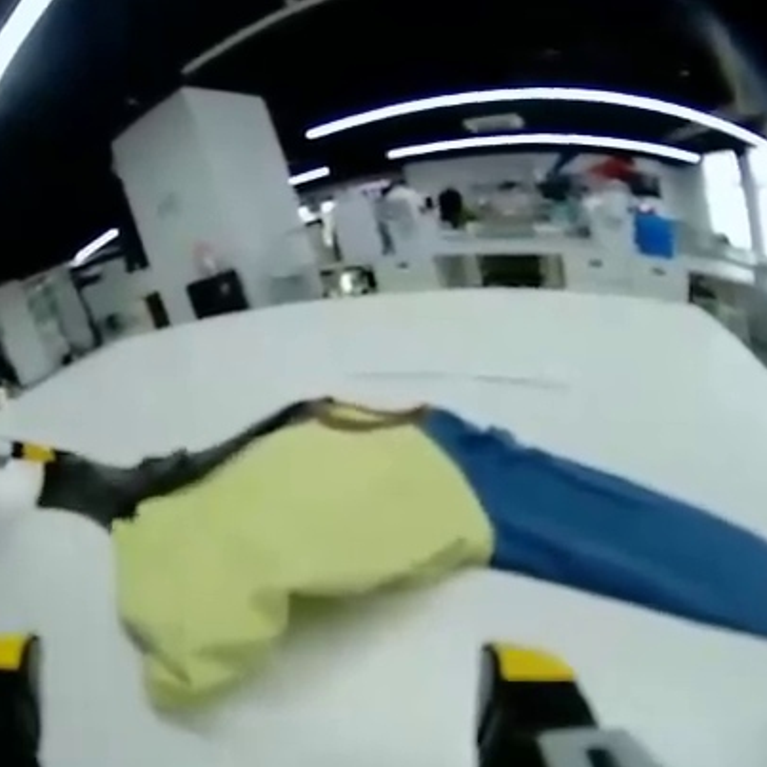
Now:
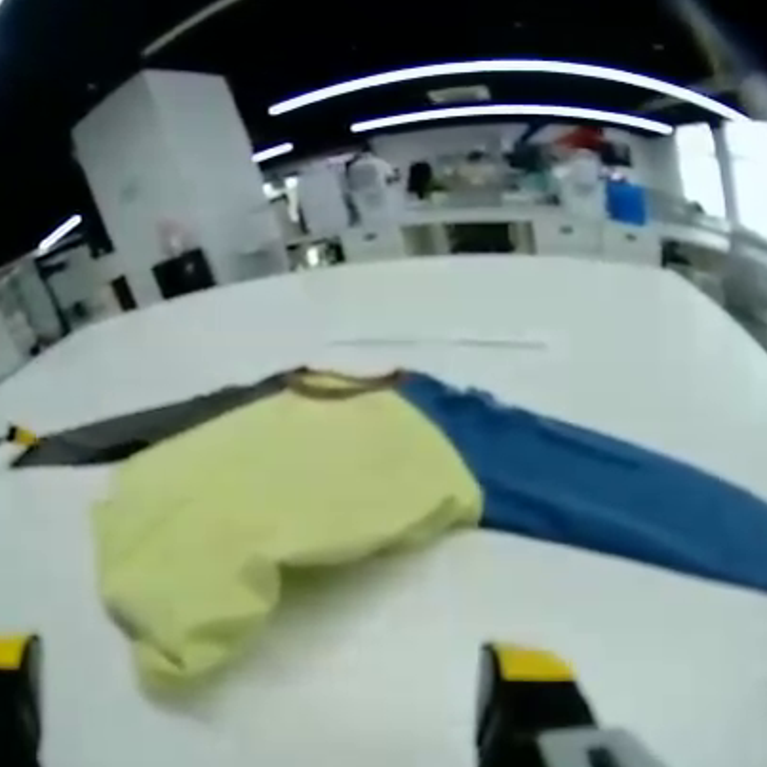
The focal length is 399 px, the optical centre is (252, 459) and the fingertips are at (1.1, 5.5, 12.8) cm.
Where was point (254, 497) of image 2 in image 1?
[271, 525]
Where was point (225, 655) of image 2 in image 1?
[231, 675]
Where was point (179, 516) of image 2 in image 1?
[198, 540]
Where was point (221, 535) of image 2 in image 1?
[236, 561]
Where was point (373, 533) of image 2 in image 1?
[384, 567]
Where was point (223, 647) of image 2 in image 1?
[230, 667]
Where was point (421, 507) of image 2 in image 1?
[433, 544]
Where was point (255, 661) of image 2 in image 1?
[264, 686]
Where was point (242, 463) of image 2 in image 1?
[263, 491]
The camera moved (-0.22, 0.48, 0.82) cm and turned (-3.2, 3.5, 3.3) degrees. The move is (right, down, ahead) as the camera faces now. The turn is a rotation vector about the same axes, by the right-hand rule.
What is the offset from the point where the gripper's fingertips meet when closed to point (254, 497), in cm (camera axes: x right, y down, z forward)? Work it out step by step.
Match in image 1: (271, 525)
Lens distortion: small
Without the rotation = (271, 525) rotated by (3.2, -3.5, -3.3) degrees = (250, 502)
Parallax in y = 502 − 497 = 5 px, too small to triangulate
Depth by eye ≈ 30.4 cm
Right of the camera = (x − centre x) × depth ÷ focal length = (254 − 252) × 30.4 ÷ 399 = 0.2 cm
Down from the camera = (y − centre y) × depth ÷ focal length = (497 − 459) × 30.4 ÷ 399 = 2.9 cm
Offset = (right, down, depth) − fingertips = (0.2, 2.9, 30.4) − (1.1, 5.5, 12.8) = (-0.9, -2.6, 17.6) cm
Between the fingers? no
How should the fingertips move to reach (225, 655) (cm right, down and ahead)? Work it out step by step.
Match in image 1: (231, 675)
Lens distortion: too large to triangulate
Depth by eye ≈ 18.4 cm
Right of the camera ≈ -1.4 cm
Down from the camera ≈ 9.9 cm
Offset = (right, down, depth) − fingertips = (-1.4, 9.9, 18.4) − (1.1, 5.5, 12.8) = (-2.5, 4.4, 5.6) cm
Between the fingers? no
